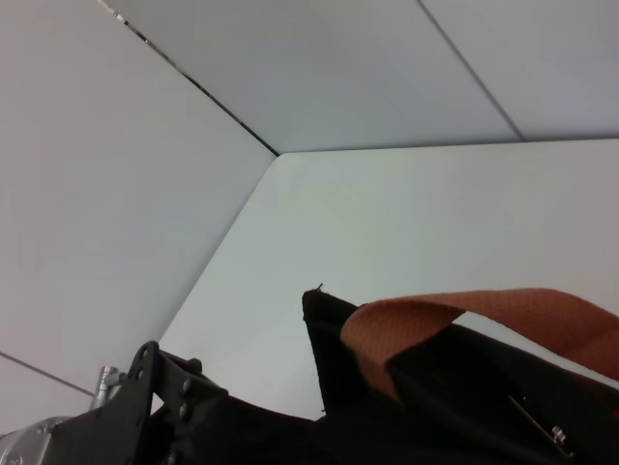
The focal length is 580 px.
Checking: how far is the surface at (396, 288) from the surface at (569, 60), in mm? 227 millimetres.
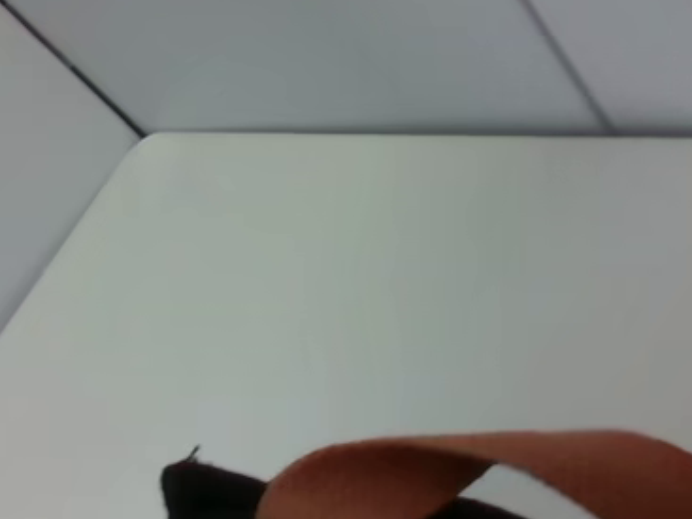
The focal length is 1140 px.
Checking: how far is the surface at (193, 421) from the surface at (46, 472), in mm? 110 millimetres.
